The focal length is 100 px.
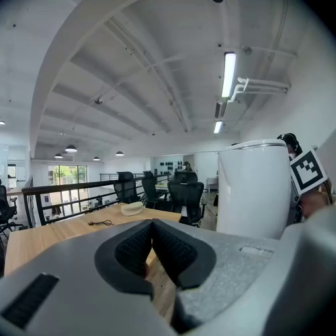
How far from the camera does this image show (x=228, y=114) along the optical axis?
3580 millimetres

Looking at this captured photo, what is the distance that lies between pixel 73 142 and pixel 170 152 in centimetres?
625.9

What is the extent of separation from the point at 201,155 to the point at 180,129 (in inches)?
77.71

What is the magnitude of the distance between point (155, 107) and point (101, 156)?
17.140 ft

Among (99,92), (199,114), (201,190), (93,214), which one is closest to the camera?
(93,214)

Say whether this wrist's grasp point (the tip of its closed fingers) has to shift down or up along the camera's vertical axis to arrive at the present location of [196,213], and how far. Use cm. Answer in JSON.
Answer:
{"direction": "down", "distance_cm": 64.4}

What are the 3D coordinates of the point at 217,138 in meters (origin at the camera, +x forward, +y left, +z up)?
(5.303, -2.814, 1.660)

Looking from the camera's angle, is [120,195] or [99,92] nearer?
[120,195]

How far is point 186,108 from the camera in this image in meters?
3.563

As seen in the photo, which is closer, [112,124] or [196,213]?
[196,213]

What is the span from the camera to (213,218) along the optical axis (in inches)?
91.21

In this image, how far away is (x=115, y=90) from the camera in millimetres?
2124

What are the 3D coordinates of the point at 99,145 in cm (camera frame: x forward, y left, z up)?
(576.8, 469.8, 160.6)

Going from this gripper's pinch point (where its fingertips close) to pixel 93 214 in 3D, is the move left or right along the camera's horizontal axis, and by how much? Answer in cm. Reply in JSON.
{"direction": "left", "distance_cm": 69.4}

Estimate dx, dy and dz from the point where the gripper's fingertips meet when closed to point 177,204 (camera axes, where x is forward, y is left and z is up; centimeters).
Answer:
(145.9, -17.2, -53.8)

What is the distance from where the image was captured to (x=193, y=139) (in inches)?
224.36

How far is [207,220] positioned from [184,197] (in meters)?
1.361

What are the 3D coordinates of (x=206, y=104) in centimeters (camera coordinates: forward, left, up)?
(322.5, -146.3, 231.8)

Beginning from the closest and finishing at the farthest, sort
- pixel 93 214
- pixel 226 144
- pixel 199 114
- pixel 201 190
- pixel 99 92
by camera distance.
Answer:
pixel 93 214, pixel 201 190, pixel 99 92, pixel 199 114, pixel 226 144

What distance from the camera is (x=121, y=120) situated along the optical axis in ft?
13.440

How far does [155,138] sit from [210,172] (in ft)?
12.710

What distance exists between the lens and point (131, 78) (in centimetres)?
202.0

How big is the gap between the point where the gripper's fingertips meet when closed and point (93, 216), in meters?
0.974

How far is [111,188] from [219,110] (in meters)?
7.271

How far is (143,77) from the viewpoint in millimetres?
2067

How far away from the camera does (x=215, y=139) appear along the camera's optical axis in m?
5.335

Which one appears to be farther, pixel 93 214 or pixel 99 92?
pixel 99 92
